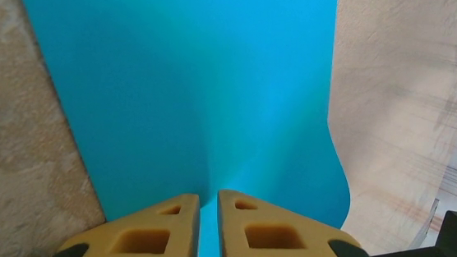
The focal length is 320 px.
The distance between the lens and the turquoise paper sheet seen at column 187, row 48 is 7.3 cm.
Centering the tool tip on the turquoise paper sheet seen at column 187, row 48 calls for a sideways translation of 0.4 cm to the left.
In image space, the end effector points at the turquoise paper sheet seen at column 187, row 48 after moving up.
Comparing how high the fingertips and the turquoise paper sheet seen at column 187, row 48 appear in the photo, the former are lower.
